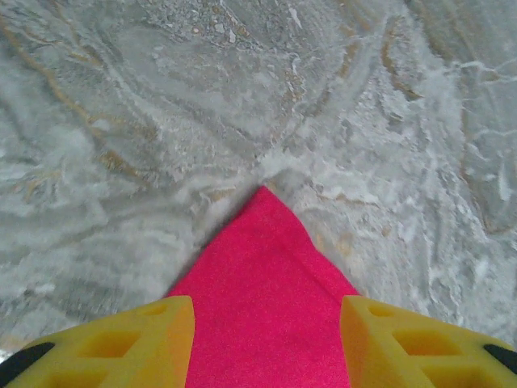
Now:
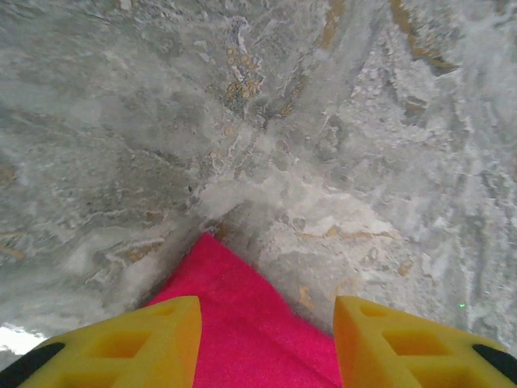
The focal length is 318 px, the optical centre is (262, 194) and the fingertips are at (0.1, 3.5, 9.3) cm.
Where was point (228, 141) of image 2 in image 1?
[281, 128]
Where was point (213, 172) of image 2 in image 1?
[270, 147]
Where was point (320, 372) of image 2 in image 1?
[329, 291]
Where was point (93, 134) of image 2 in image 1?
[203, 113]
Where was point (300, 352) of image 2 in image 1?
[318, 273]
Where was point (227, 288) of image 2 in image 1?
[275, 223]
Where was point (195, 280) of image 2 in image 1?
[254, 215]
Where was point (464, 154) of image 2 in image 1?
[426, 155]
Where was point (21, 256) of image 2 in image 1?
[149, 187]
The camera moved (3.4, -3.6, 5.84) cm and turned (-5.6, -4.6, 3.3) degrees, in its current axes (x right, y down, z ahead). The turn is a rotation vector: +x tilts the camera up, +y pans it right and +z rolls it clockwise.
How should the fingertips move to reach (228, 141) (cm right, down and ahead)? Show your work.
Same point in image 1: (281, 128)
Lens distortion: small
Without the rotation = (281, 128) rotated by (5.6, 4.6, -3.3) degrees = (303, 92)
Parallax in x = 303 - 228 = 75 px
Pixels from centre = 303 - 262 = 41 px
Depth = (focal length · move right - pixels from centre · move ahead) / parallax = (318 · 3.4 - 41 · 5.84) / 75 = (1081.2 - 239.44) / 75 = 841.76 / 75 = 11.2 cm
Right of the camera = (x - centre x) · depth / focal length = (228 - 262) · 11.2 / 318 = -1.2 cm
Down from the camera = (y - centre y) · depth / focal length = (141 - 194) · 11.2 / 318 = -1.9 cm
From the fingertips = (right, down, depth) - fingertips = (-1.2, -1.9, 11.2) - (0.1, 3.5, 9.3) = (-1.3, -5.4, 1.9) cm
Would closing now pinch that exact spot? no
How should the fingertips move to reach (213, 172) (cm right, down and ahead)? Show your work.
Same point in image 1: (270, 147)
Lens distortion: small
Without the rotation = (270, 147) rotated by (5.6, 4.6, -3.3) degrees = (292, 113)
Parallax in x = 292 - 213 = 79 px
Pixels from centre = 292 - 262 = 30 px
Depth = (focal length · move right - pixels from centre · move ahead) / parallax = (318 · 3.4 - 30 · 5.84) / 79 = (1081.2 - 175.2) / 79 = 906 / 79 = 11.5 cm
Right of the camera = (x - centre x) · depth / focal length = (213 - 262) · 11.5 / 318 = -1.8 cm
Down from the camera = (y - centre y) · depth / focal length = (172 - 194) · 11.5 / 318 = -0.8 cm
From the fingertips = (right, down, depth) - fingertips = (-1.8, -0.8, 11.5) - (0.1, 3.5, 9.3) = (-1.9, -4.3, 2.2) cm
Would closing now pinch that exact spot? no
